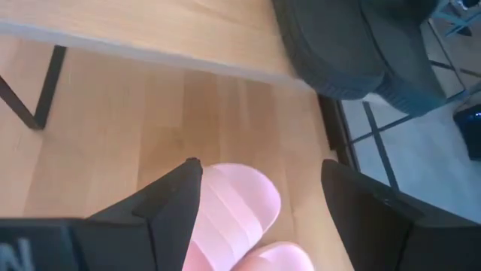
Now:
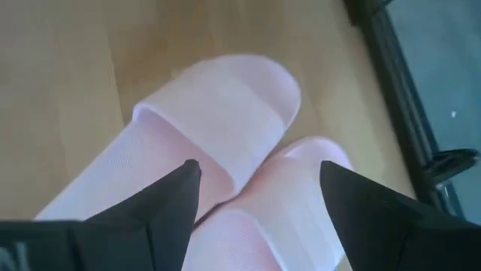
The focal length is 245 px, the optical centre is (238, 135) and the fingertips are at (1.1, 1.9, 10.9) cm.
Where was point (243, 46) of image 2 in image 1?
[242, 157]
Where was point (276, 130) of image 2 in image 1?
[254, 232]
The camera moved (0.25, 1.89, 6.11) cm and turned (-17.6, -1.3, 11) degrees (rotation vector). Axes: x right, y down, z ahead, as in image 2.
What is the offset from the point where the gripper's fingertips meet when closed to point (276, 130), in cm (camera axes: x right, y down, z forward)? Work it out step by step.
In image 1: (254, 232)
Lens distortion: small
With the camera's turn undone = (254, 232) rotated by (17.6, 1.3, -11) degrees = (268, 148)
Parallax in y = 148 - 130 = 18 px
Pixels from centre = 148 - 135 = 13 px
Depth = (focal length × move down - pixels from centre × move ahead) / parallax = (245 × 1.89 - 13 × 6.11) / 18 = (463.05 - 79.43) / 18 = 383.62 / 18 = 21.3 cm
Right of the camera = (x - centre x) × depth / focal length = (276 - 238) × 21.3 / 245 = 3.3 cm
Down from the camera = (y - centre y) × depth / focal length = (130 - 135) × 21.3 / 245 = -0.4 cm
Offset = (right, down, depth) - fingertips = (3.3, -0.4, 21.3) - (1.1, 1.9, 10.9) = (2.2, -2.3, 10.4) cm
Would the fingertips close on that exact spot? no
